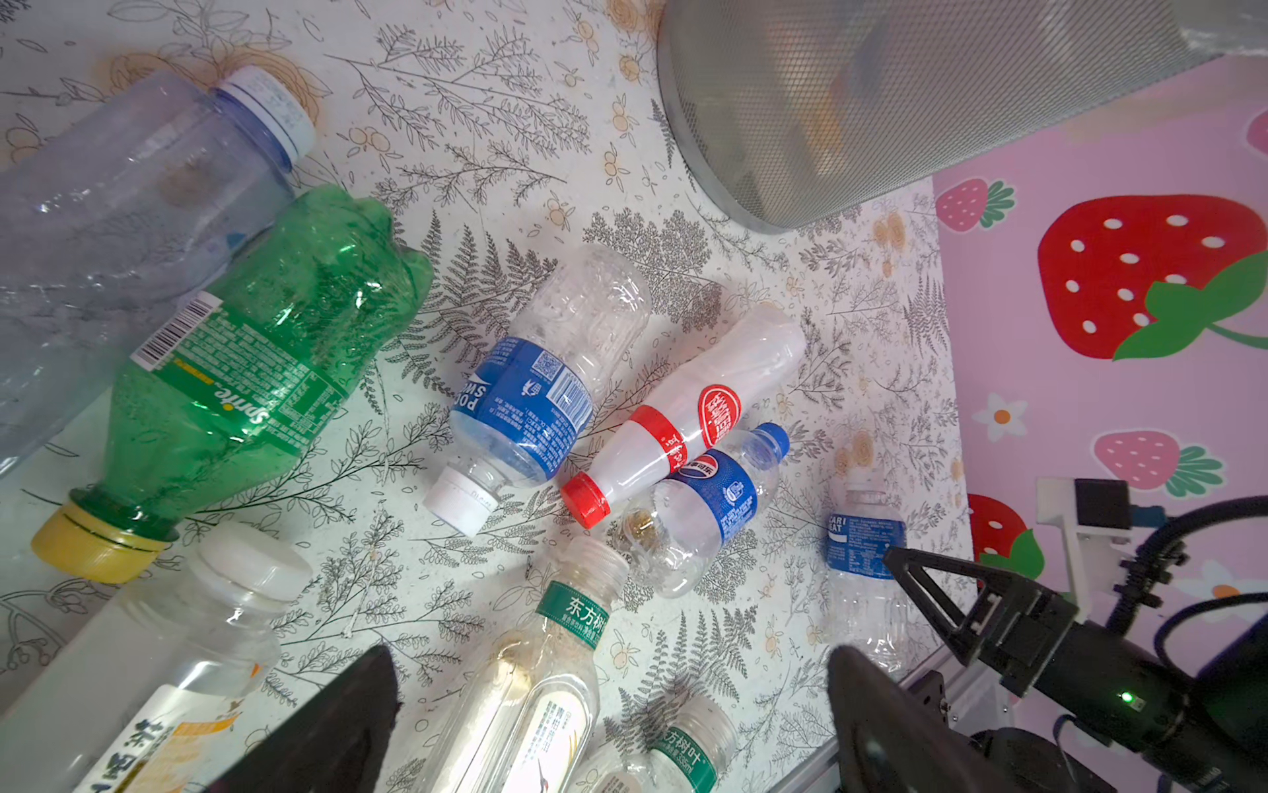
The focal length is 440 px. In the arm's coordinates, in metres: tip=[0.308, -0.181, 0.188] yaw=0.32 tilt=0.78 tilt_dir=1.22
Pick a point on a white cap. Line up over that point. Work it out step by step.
White cap: pixel (459, 502)
Going straight down, the gripper lands at: (438, 551)
Offset right in the image ≈ 0.000 m
Offset up in the image ≈ 0.028 m
Image right, in the arm's axes = (cos(yaw), sin(yaw)) = (cos(0.32), sin(0.32)) = (0.949, 0.315)
Image up, in the arm's axes = (-sin(yaw), cos(yaw)) = (-0.315, 0.949)
Move = offset right × image right + offset up × image up = 0.000 × (0.949, 0.315) + 0.028 × (-0.315, 0.949) = (-0.009, 0.027) m
Goal = tip + move = (0.308, -0.181) + (-0.009, 0.027) = (0.299, -0.154) m
Length of the move = √((-0.009)² + 0.027²) = 0.028 m
Lined up to begin with (within 0.02 m)? 0.028 ≥ 0.02, so no
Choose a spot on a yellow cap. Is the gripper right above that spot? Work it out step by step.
Yellow cap: pixel (94, 552)
Going straight down, the gripper lands at: (438, 551)
Offset right in the image ≈ -0.119 m
Offset up in the image ≈ 0.016 m
Image right, in the arm's axes = (cos(yaw), sin(yaw)) = (cos(0.32), sin(0.32)) = (0.949, 0.315)
Image up, in the arm's axes = (-sin(yaw), cos(yaw)) = (-0.315, 0.949)
Move = offset right × image right + offset up × image up = -0.119 × (0.949, 0.315) + 0.016 × (-0.315, 0.949) = (-0.118, -0.022) m
Goal = tip + move = (0.308, -0.181) + (-0.118, -0.022) = (0.190, -0.203) m
Length of the move = √((-0.118)² + (-0.022)²) = 0.120 m
Lined up (within 0.02 m)? 0.120 ≥ 0.02, so no
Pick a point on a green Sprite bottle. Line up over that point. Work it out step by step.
Green Sprite bottle: pixel (235, 384)
Going straight down, the gripper lands at: (438, 551)
Offset right in the image ≈ -0.083 m
Offset up in the image ≈ 0.070 m
Image right, in the arm's axes = (cos(yaw), sin(yaw)) = (cos(0.32), sin(0.32)) = (0.949, 0.315)
Image up, in the arm's axes = (-sin(yaw), cos(yaw)) = (-0.315, 0.949)
Move = offset right × image right + offset up × image up = -0.083 × (0.949, 0.315) + 0.070 × (-0.315, 0.949) = (-0.101, 0.040) m
Goal = tip + move = (0.308, -0.181) + (-0.101, 0.040) = (0.207, -0.141) m
Length of the move = √((-0.101)² + 0.040²) = 0.109 m
Lined up to begin with (within 0.02 m)? 0.109 ≥ 0.02, so no
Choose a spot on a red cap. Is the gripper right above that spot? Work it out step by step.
Red cap: pixel (583, 497)
Going straight down, the gripper lands at: (438, 551)
Offset right in the image ≈ 0.075 m
Offset up in the image ≈ 0.027 m
Image right, in the arm's axes = (cos(yaw), sin(yaw)) = (cos(0.32), sin(0.32)) = (0.949, 0.315)
Image up, in the arm's axes = (-sin(yaw), cos(yaw)) = (-0.315, 0.949)
Move = offset right × image right + offset up × image up = 0.075 × (0.949, 0.315) + 0.027 × (-0.315, 0.949) = (0.063, 0.049) m
Goal = tip + move = (0.308, -0.181) + (0.063, 0.049) = (0.371, -0.132) m
Length of the move = √(0.063² + 0.049²) = 0.080 m
Lined up (within 0.02 m)? 0.080 ≥ 0.02, so no
